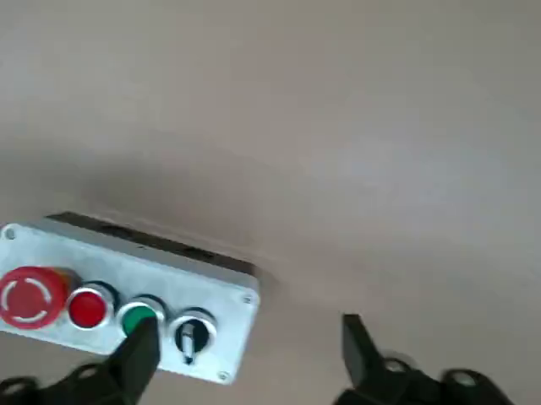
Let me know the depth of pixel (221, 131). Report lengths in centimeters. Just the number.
27.9
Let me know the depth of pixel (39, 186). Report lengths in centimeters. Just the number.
27.2
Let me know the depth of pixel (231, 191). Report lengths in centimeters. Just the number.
28.4
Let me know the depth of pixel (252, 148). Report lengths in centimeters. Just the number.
28.2
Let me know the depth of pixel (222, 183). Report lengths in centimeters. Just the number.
28.3
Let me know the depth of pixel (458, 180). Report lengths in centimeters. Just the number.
29.8
